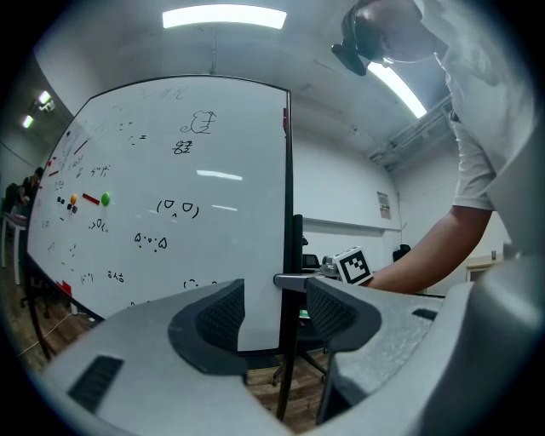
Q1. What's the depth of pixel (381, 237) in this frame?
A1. Estimated at 208.6 cm.

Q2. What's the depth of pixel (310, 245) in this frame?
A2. Estimated at 168.1 cm.

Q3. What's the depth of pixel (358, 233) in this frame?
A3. Estimated at 193.7 cm.

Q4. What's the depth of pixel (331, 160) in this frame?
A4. Estimated at 205.2 cm.

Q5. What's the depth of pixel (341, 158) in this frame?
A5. Estimated at 213.5 cm.

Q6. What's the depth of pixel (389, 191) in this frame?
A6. Estimated at 242.6 cm.

